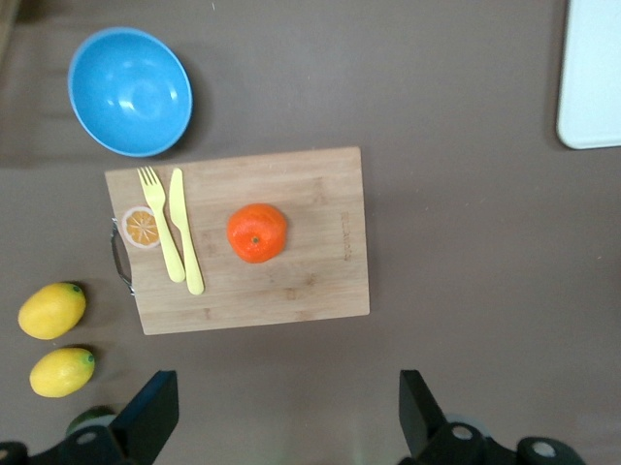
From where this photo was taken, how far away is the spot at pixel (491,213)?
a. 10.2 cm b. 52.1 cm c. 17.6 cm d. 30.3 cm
b
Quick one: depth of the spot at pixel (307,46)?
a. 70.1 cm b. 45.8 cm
b
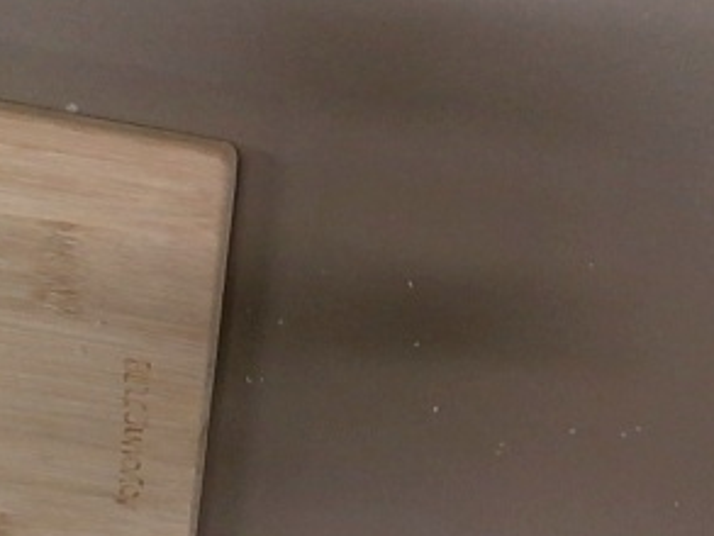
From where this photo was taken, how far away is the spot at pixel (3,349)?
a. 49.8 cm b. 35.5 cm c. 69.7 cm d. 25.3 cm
b
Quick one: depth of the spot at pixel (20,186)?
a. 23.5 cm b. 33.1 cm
b
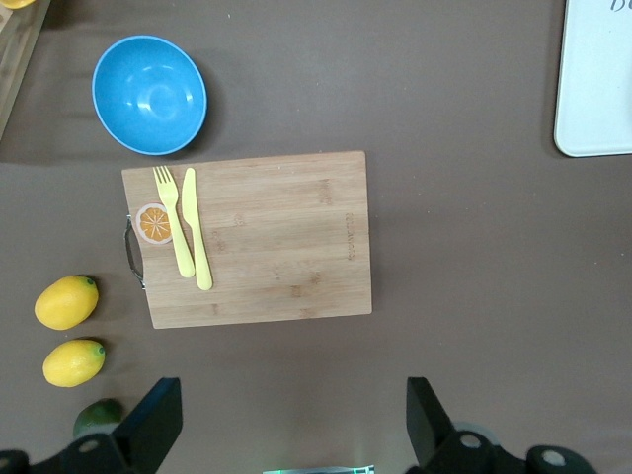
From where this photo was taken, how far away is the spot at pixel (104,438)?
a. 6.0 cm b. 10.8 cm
b
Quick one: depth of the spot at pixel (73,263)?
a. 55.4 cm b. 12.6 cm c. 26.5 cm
a
